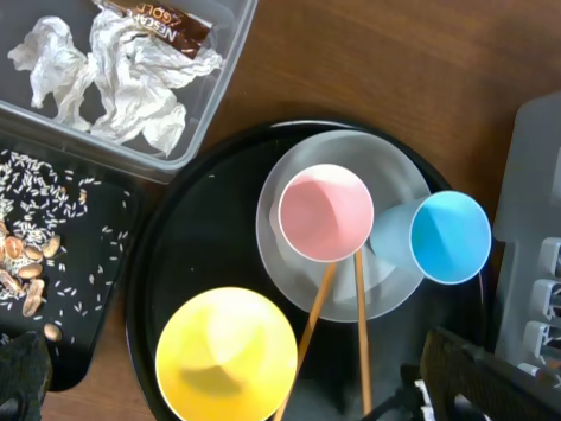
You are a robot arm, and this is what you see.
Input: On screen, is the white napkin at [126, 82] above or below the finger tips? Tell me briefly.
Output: In the photo, the white napkin at [126, 82] is above the finger tips.
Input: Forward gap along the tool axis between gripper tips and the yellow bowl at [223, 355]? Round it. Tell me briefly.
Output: Estimated 20 cm.
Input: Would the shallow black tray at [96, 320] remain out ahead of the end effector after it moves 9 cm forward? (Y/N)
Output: Y.
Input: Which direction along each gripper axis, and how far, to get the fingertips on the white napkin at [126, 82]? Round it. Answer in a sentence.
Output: The hand-frame displacement from the fingertips to the white napkin at [126, 82] is 10 cm to the left, 3 cm up and 29 cm forward.
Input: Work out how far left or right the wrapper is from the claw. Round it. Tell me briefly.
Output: Roughly 7 cm to the left for the wrapper.
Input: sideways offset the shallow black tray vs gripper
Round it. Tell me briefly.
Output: 13 cm to the left or so.
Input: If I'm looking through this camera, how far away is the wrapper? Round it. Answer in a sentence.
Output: I'd estimate 35 cm.
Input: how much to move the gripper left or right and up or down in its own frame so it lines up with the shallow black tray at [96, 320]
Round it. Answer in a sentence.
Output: The gripper should go 13 cm to the left and 17 cm down.
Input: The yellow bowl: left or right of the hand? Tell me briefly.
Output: left
